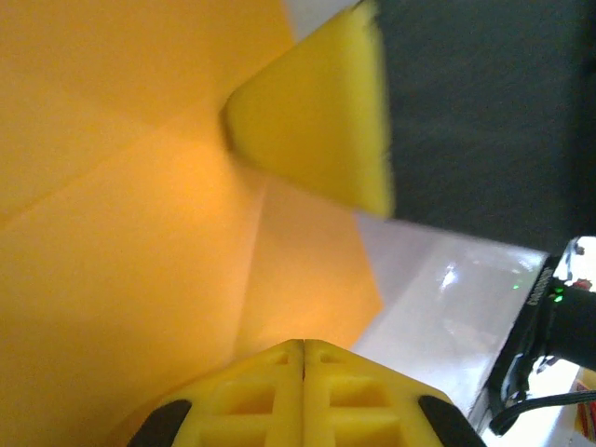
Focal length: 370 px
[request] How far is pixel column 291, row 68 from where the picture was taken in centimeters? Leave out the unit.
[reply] 6.3
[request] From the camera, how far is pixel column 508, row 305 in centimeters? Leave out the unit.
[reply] 26.3
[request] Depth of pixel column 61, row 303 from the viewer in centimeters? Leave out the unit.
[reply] 6.7
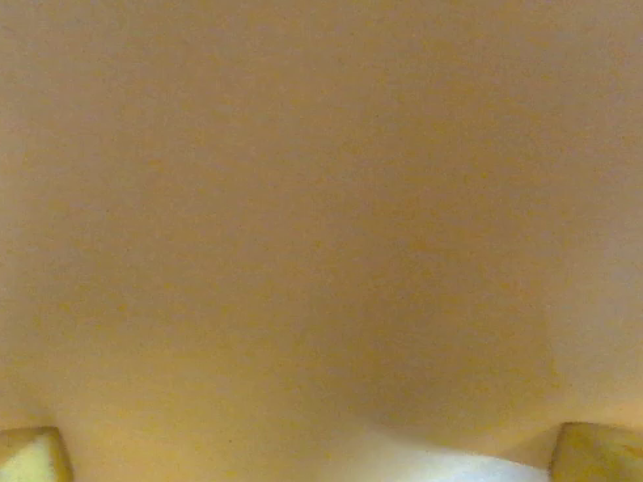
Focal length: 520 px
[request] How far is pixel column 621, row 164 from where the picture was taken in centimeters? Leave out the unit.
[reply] 7.1
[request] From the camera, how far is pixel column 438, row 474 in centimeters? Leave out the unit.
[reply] 9.5
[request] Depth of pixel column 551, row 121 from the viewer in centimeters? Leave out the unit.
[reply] 6.9
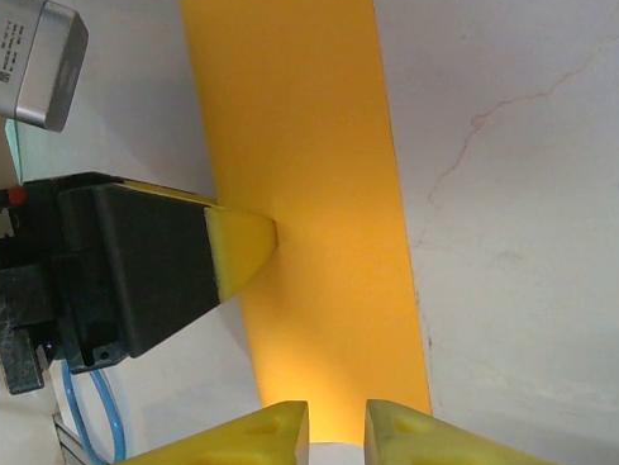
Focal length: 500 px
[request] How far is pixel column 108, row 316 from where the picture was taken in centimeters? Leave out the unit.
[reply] 17.6
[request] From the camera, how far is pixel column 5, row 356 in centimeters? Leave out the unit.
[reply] 15.9
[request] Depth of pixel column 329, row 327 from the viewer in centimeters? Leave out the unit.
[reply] 21.1
